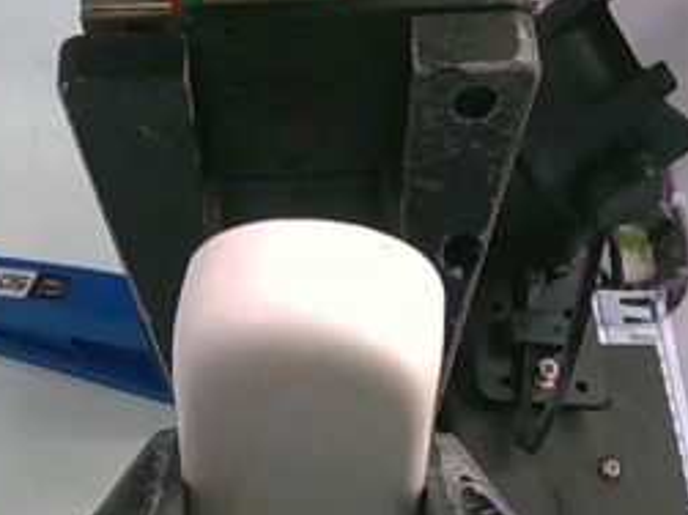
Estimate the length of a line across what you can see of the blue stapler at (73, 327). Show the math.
True span ≈ 4.7 cm
Edge pixels: (61, 371), (90, 271)
Span in pixels = √((90 - 61)² + (371 - 271)²) = 104 px
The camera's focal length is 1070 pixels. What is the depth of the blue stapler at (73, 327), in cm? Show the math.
Distance = focal length · true span / span in pixels = 1070 · 4.7 / 104 = 48.4 cm
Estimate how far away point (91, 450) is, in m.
0.455
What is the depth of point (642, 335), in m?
0.560
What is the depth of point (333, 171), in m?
0.218
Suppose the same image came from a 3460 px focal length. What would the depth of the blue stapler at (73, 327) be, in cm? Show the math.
Distance = focal length · true span / span in pixels = 3460 · 4.7 / 104 = 156.4 cm
